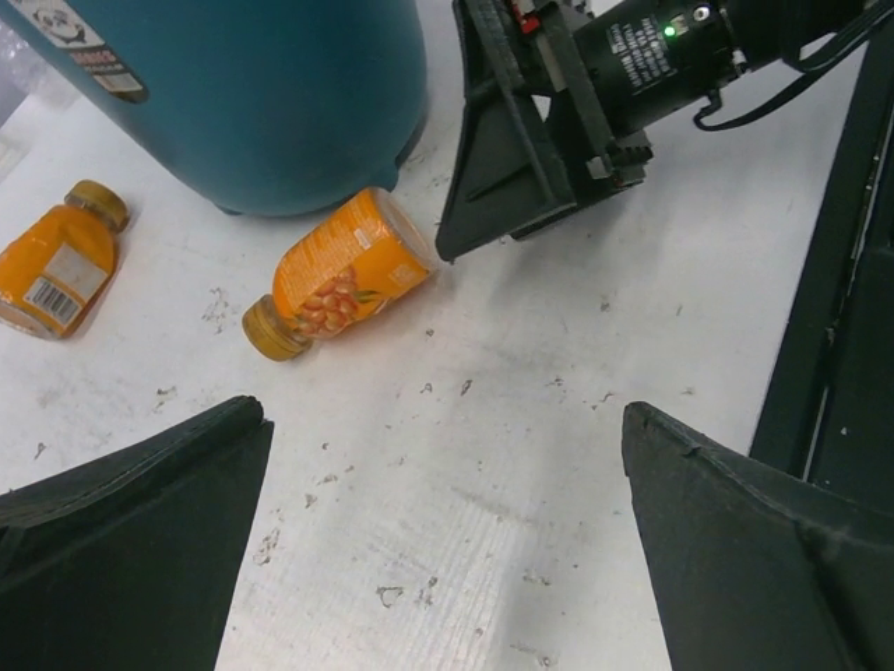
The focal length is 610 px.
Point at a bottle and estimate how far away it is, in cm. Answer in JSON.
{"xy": [39, 287], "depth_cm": 41.0}
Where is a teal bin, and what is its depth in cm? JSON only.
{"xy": [261, 90], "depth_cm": 31.5}
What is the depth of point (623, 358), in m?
0.35
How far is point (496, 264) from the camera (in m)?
0.39
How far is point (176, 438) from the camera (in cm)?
11.1
